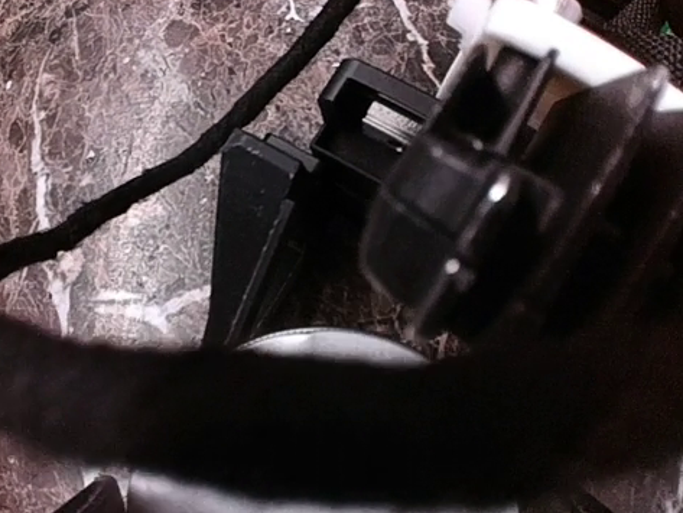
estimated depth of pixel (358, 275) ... 16.9 centimeters
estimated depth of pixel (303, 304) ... 16.6 centimeters
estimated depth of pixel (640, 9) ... 10.1 centimeters
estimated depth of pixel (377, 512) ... 8.8 centimeters
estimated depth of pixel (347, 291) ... 16.7 centimeters
